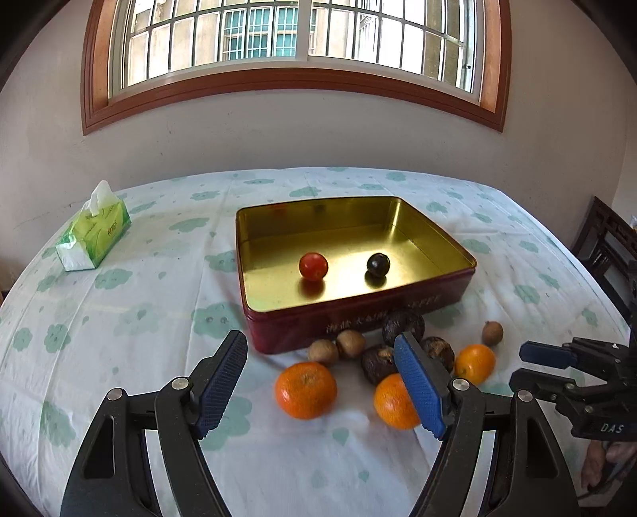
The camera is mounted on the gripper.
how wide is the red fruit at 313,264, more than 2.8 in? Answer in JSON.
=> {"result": false}
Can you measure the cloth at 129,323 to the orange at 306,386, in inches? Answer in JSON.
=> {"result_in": 7.8}
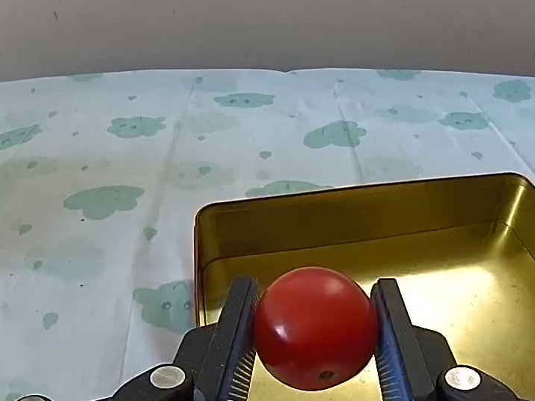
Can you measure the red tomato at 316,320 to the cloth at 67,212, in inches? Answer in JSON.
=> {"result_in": 12.4}
